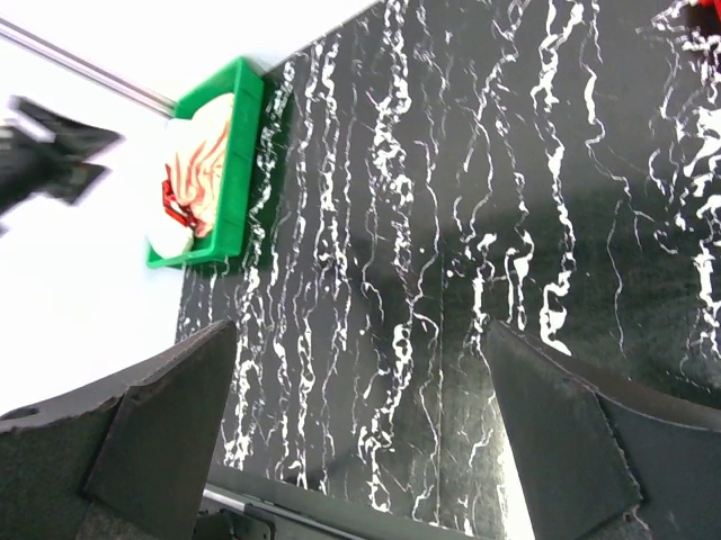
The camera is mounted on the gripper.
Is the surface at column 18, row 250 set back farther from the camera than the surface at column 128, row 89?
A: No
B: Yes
A
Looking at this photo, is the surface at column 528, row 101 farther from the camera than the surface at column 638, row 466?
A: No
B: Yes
B
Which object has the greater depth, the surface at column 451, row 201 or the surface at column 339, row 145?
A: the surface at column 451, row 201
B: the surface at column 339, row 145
B
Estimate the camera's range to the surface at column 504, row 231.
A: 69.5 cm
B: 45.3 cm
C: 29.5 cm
B
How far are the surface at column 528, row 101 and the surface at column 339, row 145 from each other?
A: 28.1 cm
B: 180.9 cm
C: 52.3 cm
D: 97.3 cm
A
